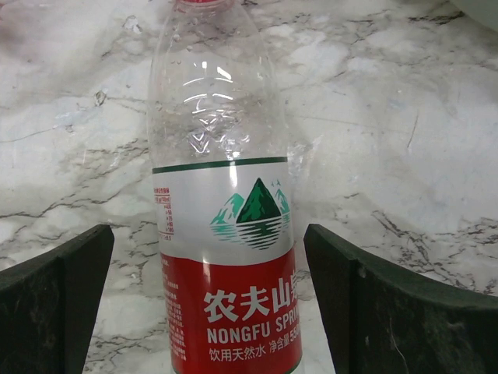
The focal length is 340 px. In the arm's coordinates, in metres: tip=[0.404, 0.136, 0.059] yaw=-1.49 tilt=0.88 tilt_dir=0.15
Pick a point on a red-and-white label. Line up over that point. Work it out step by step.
Red-and-white label: pixel (225, 227)
Going straight down, the gripper lands at: (206, 230)
Offset right in the image ≈ 0.009 m
Offset up in the image ≈ 0.003 m
Image right, in the arm's axes = (cos(yaw), sin(yaw)) = (cos(-1.49), sin(-1.49)) = (0.081, -0.997)
Image up, in the arm's axes = (-sin(yaw), cos(yaw)) = (0.997, 0.081)
Move = offset right × image right + offset up × image up = 0.009 × (0.081, -0.997) + 0.003 × (0.997, 0.081) = (0.004, -0.009) m
Goal = tip + move = (0.404, 0.136) + (0.004, -0.009) = (0.408, 0.127) m
Length of the move = √(0.004² + (-0.009)²) = 0.010 m
Lined up before moving (within 0.02 m)? 0.010 < 0.02, so yes
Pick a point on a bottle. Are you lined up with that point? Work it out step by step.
Bottle: pixel (215, 113)
Going straight down, the gripper lands at: (206, 230)
Offset right in the image ≈ 0.001 m
Offset up in the image ≈ 0.061 m
Image right, in the arm's axes = (cos(yaw), sin(yaw)) = (cos(-1.49), sin(-1.49)) = (0.081, -0.997)
Image up, in the arm's axes = (-sin(yaw), cos(yaw)) = (0.997, 0.081)
Move = offset right × image right + offset up × image up = 0.001 × (0.081, -0.997) + 0.061 × (0.997, 0.081) = (0.061, 0.004) m
Goal = tip + move = (0.404, 0.136) + (0.061, 0.004) = (0.465, 0.140) m
Length of the move = √(0.061² + 0.004²) = 0.061 m
Lined up (within 0.02 m)? 0.061 ≥ 0.02, so no
